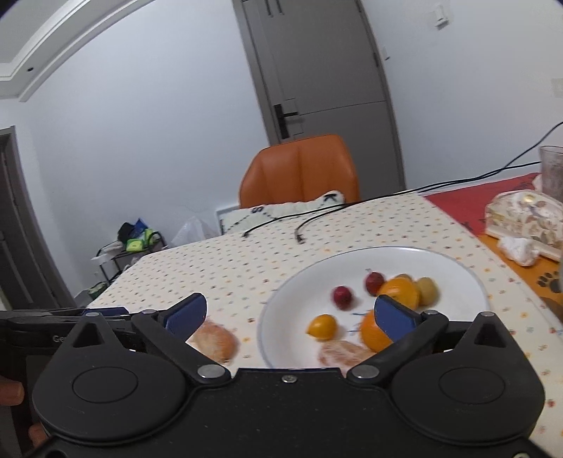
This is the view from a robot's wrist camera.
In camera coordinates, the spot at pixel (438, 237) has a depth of 35.4 cm.
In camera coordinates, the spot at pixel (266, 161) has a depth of 102.6 cm.
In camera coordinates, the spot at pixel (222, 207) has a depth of 185.9 cm.
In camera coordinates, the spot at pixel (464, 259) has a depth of 28.6 cm.
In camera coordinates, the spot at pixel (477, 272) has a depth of 25.3 cm.
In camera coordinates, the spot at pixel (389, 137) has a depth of 165.7 cm.
